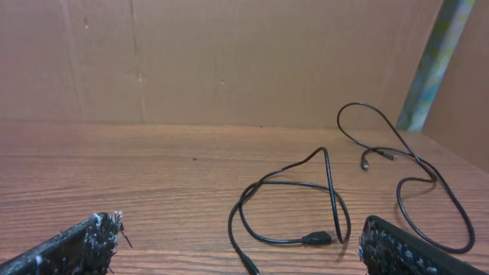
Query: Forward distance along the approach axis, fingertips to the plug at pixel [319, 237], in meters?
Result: Approx. 0.159 meters.
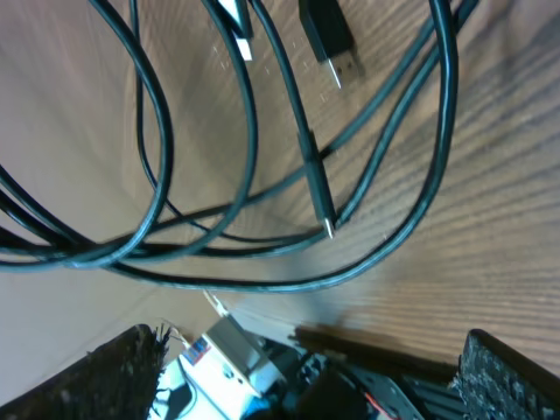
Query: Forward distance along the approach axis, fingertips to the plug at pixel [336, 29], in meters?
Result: Approx. 0.107 meters.
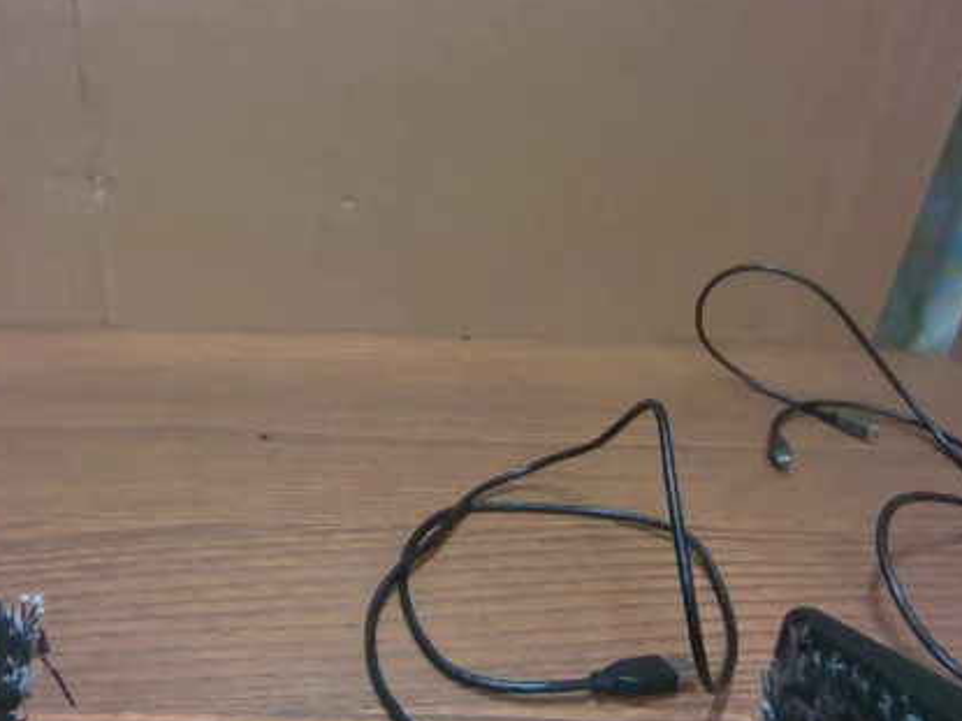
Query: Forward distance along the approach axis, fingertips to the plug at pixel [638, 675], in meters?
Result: Approx. 0.158 meters.
